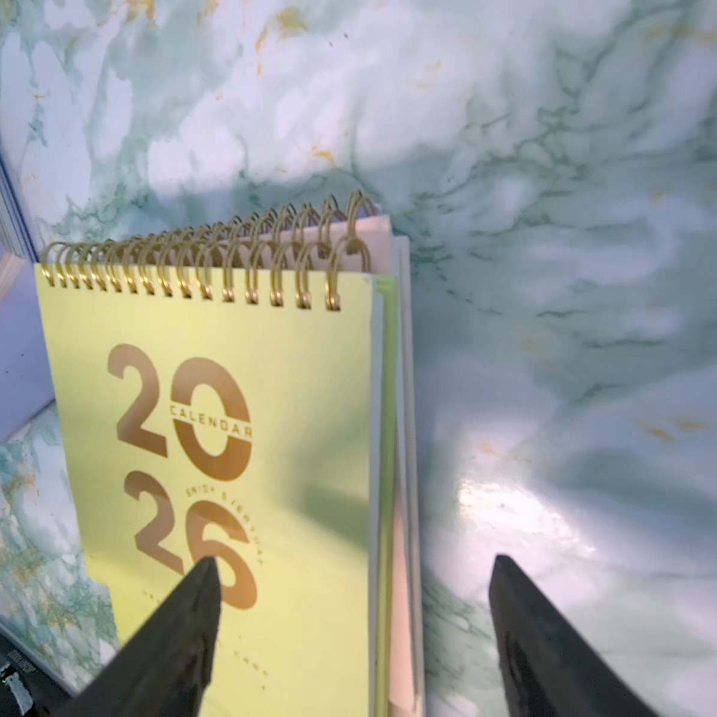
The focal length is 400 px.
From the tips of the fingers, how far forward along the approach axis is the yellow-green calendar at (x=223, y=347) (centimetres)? 3.8 cm
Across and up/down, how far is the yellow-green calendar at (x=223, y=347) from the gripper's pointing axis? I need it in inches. 1.4 in to the left, then 1.5 in up
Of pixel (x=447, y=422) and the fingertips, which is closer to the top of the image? pixel (x=447, y=422)
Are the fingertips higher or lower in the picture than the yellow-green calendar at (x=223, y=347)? lower
